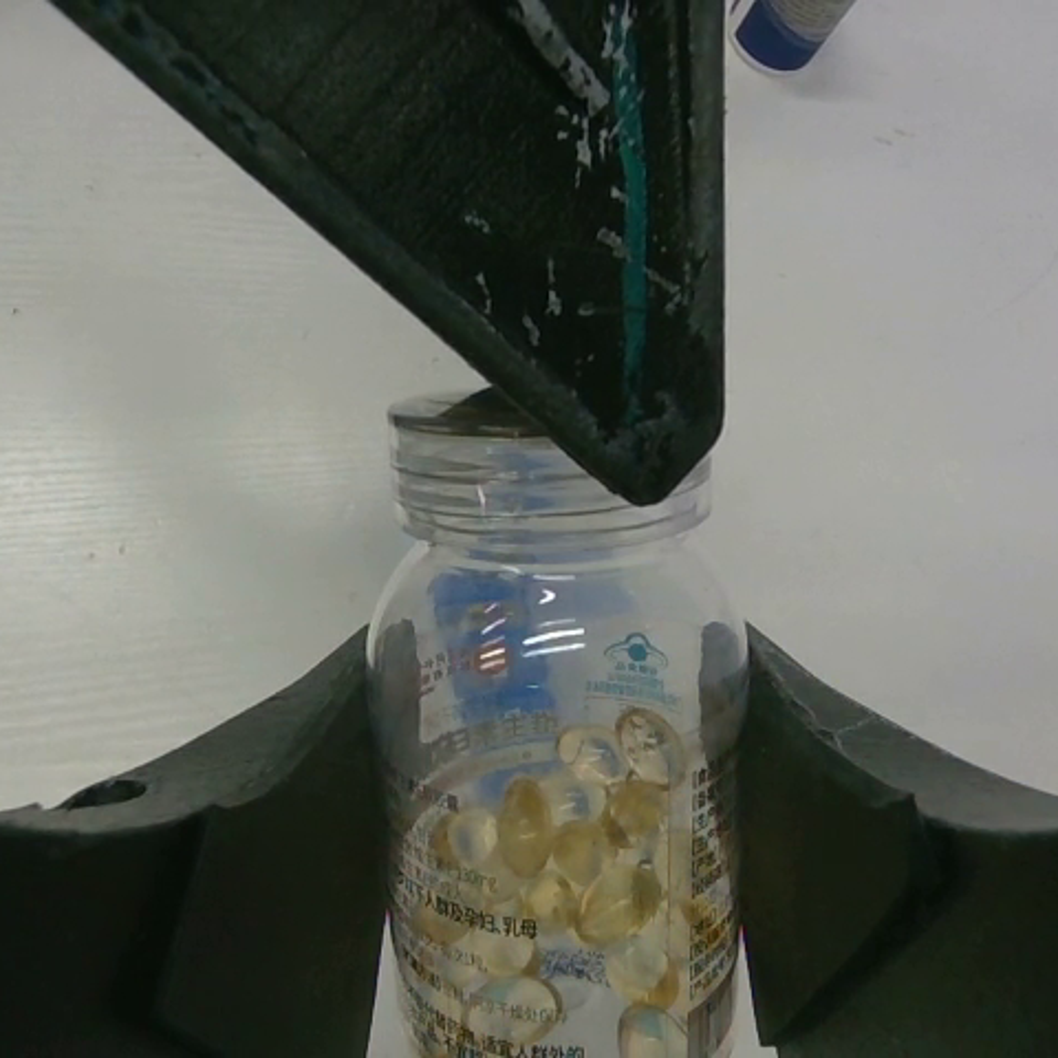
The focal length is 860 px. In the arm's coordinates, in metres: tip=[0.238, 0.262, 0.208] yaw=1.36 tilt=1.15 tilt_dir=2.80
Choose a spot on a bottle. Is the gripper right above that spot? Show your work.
Bottle: pixel (558, 649)
Spot straight below the gripper: (564, 629)
Error right in the image ≈ -0.016 m
Error up in the image ≈ -0.010 m
Image right, in the arm's axes = (cos(yaw), sin(yaw)) = (cos(1.36), sin(1.36)) = (0.209, 0.978)
Image up, in the arm's axes = (-sin(yaw), cos(yaw)) = (-0.978, 0.209)
Move = error right * image right + error up * image up = -0.016 * (0.209, 0.978) + (-0.010) * (-0.978, 0.209) = (0.006, -0.018) m
New position = tip + move = (0.238, 0.262) + (0.006, -0.018) = (0.244, 0.244) m
Length of the move = sqrt(0.006^2 + (-0.018)^2) = 0.019 m
Lined up (within 0.02 m)? 0.019 < 0.02, so yes
